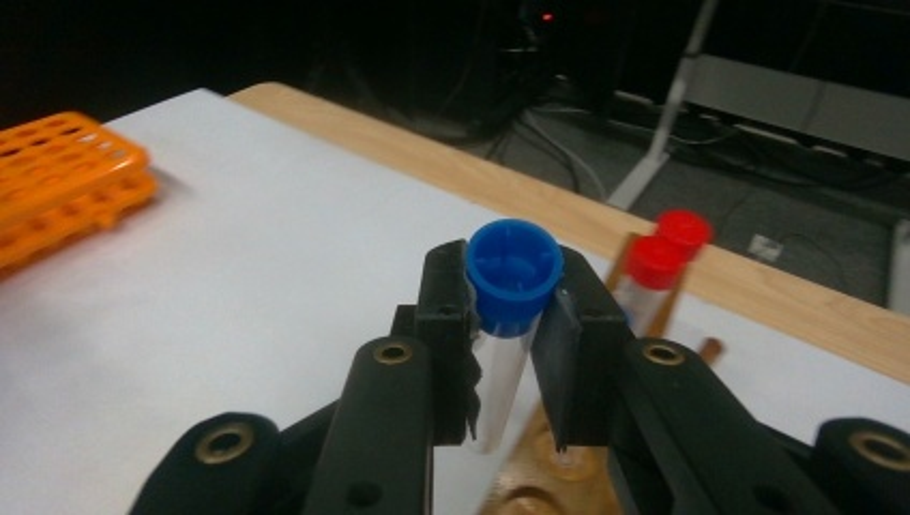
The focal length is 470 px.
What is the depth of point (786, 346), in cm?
31.0
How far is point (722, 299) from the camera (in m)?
0.37
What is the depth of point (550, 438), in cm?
16.9
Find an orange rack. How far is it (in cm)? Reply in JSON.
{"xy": [78, 179], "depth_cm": 34.4}
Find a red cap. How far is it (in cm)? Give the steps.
Pixel: (655, 262)
Edge pixels: (632, 251), (676, 273)
Apparent span = sqrt((676 - 632)**2 + (273 - 251)**2) = 49 px
Actual span ~ 1.8 cm
Distance from the camera = focal length * actual span / apparent span = 470 * 1.8 / 49 = 17.3 cm
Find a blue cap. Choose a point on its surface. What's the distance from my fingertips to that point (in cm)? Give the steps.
Where the fingertips would meet: pixel (491, 284), depth ~ 11.2 cm
Blue cap: pixel (514, 249), depth ~ 9.8 cm
Forward = object depth - fingertip depth = 9.8 - 11.2 = -1.4 cm
Right of the fingertips ~ 0.4 cm
Down from the fingertips ~ -0.8 cm
Straight-line distance = sqrt(forward**2 + right**2 + down**2) = sqrt((-1.4)**2 + 0.4**2 + (-0.8)**2) = 1.7 cm
